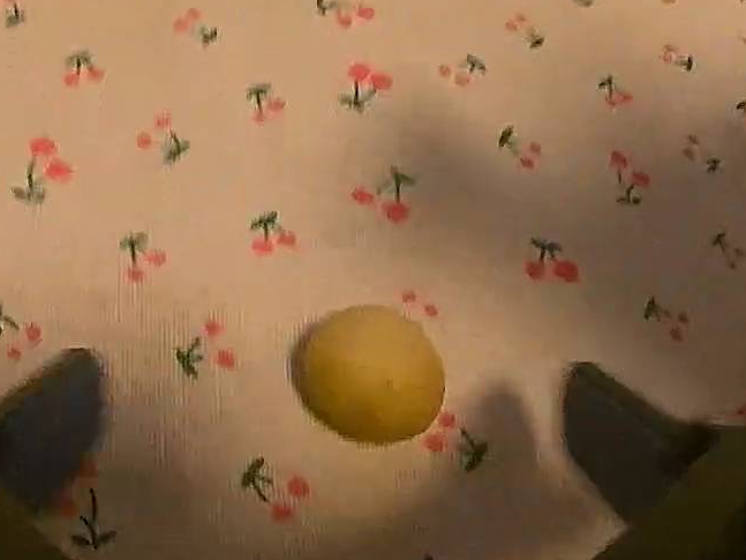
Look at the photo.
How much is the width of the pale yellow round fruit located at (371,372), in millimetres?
27 millimetres, roughly.
